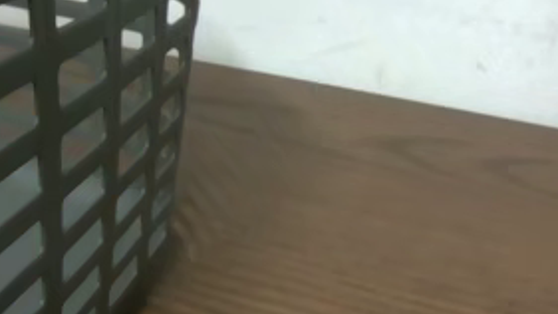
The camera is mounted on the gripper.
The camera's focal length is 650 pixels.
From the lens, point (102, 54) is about 0.210 meters away.
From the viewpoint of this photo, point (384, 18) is 0.587 meters away.
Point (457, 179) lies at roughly 0.485 meters from the camera.
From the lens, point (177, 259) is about 0.380 meters away.
